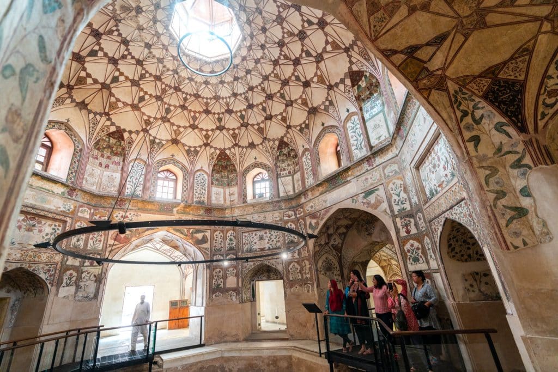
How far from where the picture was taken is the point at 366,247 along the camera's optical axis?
33.3ft

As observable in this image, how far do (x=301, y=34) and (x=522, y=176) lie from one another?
7.68 metres

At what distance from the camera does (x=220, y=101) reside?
11.4 metres

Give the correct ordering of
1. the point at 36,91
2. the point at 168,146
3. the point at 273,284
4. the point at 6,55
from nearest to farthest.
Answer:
1. the point at 6,55
2. the point at 36,91
3. the point at 168,146
4. the point at 273,284

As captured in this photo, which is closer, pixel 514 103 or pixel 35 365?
pixel 514 103

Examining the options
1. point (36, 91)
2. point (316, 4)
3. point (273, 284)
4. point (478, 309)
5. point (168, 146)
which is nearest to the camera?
point (36, 91)

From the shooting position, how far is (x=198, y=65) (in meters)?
10.6

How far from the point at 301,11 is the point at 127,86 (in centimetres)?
673

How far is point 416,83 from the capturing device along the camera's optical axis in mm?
4051

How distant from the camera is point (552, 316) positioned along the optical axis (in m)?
3.22

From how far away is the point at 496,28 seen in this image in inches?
136

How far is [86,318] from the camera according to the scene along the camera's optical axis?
831 cm

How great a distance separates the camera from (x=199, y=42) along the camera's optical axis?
10.7 meters

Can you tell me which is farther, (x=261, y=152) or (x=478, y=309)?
(x=261, y=152)

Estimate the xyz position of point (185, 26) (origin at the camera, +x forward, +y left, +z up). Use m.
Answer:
(10.20, 3.58, 6.07)

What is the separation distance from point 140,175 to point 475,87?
10.9m

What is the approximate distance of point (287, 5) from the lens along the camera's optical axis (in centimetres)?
841

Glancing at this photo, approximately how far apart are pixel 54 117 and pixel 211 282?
313 inches

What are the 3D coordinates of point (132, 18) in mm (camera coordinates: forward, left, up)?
(8656, 4750, 5410)

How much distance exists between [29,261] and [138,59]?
287 inches

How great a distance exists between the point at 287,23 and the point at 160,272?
15.5m

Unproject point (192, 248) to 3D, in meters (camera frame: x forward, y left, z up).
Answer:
(10.94, 3.53, -2.54)

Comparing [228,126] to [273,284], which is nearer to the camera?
[228,126]
